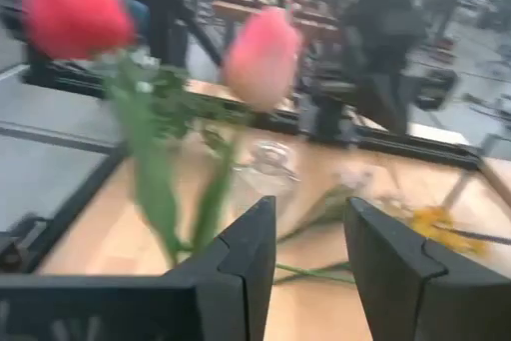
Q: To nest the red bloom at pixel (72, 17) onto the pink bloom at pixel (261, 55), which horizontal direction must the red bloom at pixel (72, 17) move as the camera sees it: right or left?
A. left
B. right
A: B. right
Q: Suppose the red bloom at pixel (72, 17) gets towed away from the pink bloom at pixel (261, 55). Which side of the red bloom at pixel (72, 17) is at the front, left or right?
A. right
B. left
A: B. left
